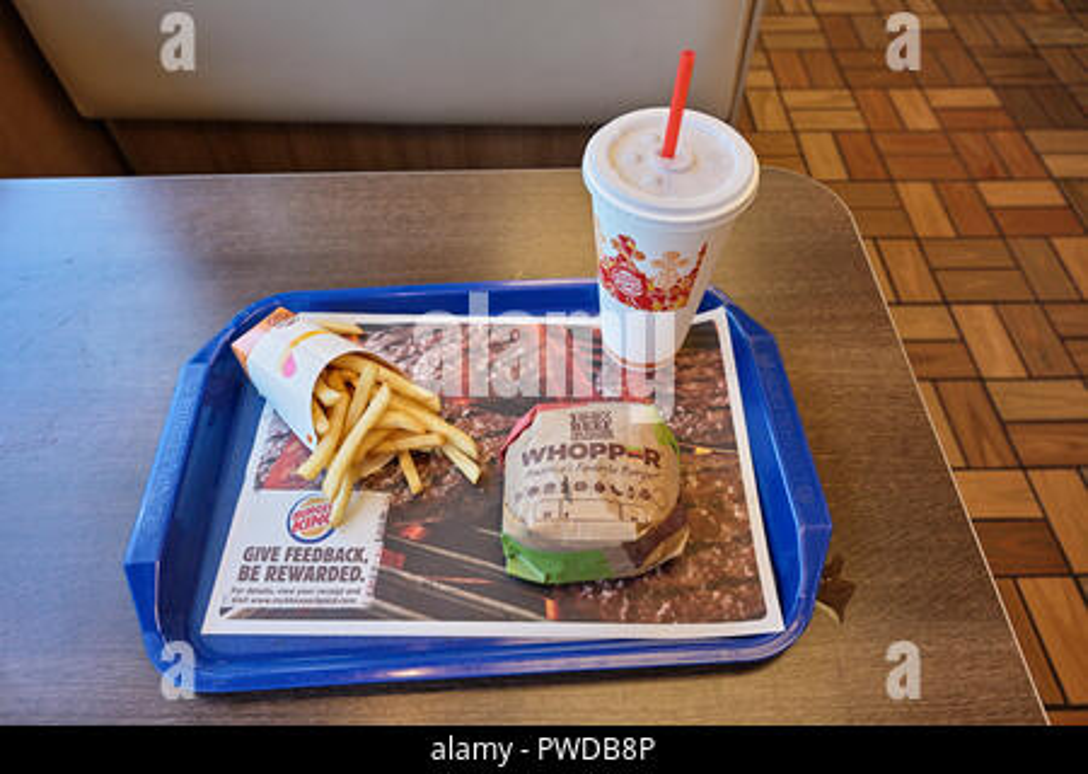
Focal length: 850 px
Going straight from the white plastic lid @ <675, 180> to the red drinking straw @ <678, 105> covers 1.6 inches.
Looking through the camera, the red drinking straw is about 18.1 inches away.
The image puts the tray liner paper at a depth of 19.7 inches.
Judging by eye, the white plastic lid is 18.7 inches from the camera.
In the depth comparison of the blue plastic tray and the surface at <3, 286>, the closer one is the blue plastic tray.
The camera is separated from the white cup with logo @ <661, 226> by 18.3 inches.
